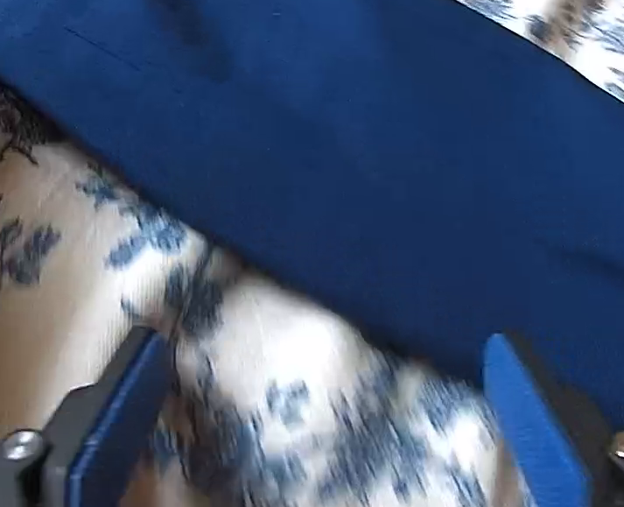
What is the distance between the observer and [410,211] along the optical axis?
147 mm

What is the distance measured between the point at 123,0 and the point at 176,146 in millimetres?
57

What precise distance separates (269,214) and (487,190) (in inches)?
2.66

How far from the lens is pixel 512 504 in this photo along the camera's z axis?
0.125 metres

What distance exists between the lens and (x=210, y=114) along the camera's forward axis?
0.466 ft

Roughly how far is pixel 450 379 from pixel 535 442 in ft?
0.170

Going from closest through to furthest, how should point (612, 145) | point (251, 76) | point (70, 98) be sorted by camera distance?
point (70, 98), point (251, 76), point (612, 145)

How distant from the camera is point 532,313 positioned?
14.2 centimetres

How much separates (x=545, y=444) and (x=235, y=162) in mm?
100

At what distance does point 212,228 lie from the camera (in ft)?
0.428

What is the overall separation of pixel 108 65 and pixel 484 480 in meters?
0.151

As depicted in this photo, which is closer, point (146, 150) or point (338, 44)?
point (146, 150)

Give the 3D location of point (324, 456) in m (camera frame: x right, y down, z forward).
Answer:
(0.003, 0.047, 0.118)

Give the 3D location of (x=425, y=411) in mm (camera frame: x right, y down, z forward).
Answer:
(28, 41, 131)

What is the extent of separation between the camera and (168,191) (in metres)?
0.131

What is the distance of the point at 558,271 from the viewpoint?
0.149 m

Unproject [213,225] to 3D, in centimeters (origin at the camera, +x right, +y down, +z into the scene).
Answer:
(-2.4, -0.7, 13.1)

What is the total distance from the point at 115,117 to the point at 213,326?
2.38 inches

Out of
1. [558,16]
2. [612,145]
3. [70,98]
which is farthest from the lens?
[558,16]

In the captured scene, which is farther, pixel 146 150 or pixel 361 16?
pixel 361 16

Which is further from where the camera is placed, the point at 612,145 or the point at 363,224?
the point at 612,145

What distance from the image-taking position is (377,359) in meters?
0.133

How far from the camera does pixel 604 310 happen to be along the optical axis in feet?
0.480
